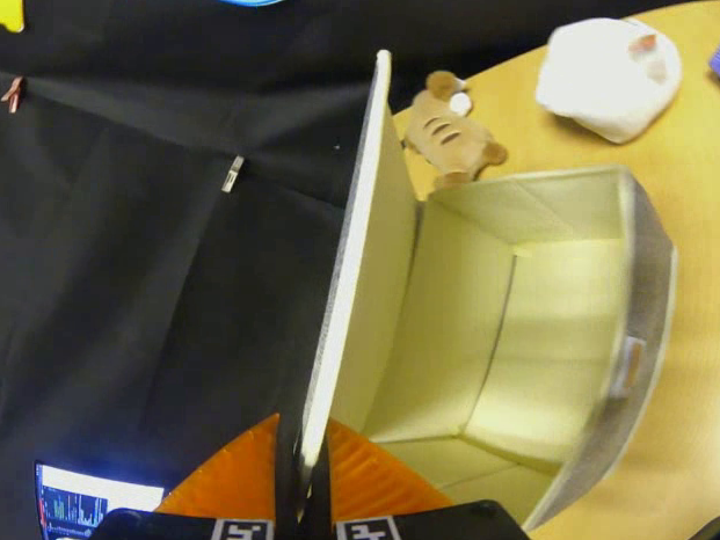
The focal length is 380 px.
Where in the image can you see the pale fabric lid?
(364, 260)

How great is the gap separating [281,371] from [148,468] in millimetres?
491

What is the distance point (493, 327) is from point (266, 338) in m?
0.698

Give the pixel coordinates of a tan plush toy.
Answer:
[448,138]

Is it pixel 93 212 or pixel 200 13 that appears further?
pixel 93 212

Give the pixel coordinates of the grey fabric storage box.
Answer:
[642, 318]

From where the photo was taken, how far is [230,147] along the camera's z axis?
3.047ft

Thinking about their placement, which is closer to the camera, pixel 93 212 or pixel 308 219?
pixel 93 212

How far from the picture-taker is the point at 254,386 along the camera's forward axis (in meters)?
0.926

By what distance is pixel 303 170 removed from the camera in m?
1.008

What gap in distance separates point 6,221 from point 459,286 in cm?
103.1

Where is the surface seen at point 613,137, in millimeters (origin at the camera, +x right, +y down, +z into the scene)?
(292, -163, 330)

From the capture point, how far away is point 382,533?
6.2 cm

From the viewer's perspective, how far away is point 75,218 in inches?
29.23

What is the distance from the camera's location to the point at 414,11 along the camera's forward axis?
48.8cm

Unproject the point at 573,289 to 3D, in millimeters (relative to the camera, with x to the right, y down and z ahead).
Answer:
(217, 23, 342)

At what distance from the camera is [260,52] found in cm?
63.5

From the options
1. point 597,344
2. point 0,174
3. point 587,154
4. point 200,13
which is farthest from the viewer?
point 0,174

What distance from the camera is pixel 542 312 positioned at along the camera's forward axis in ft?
1.195

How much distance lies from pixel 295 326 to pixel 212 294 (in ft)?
0.785
